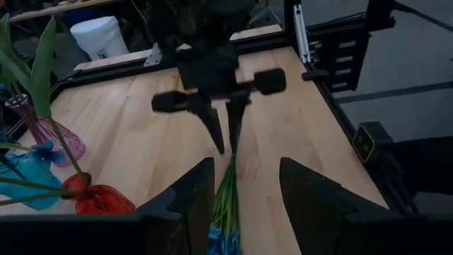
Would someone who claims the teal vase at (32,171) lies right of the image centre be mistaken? Yes
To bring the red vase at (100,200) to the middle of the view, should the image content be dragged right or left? Right
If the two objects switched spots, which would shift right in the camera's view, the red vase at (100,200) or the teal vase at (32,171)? The teal vase
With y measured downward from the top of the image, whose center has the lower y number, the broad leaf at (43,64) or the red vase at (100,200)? The broad leaf
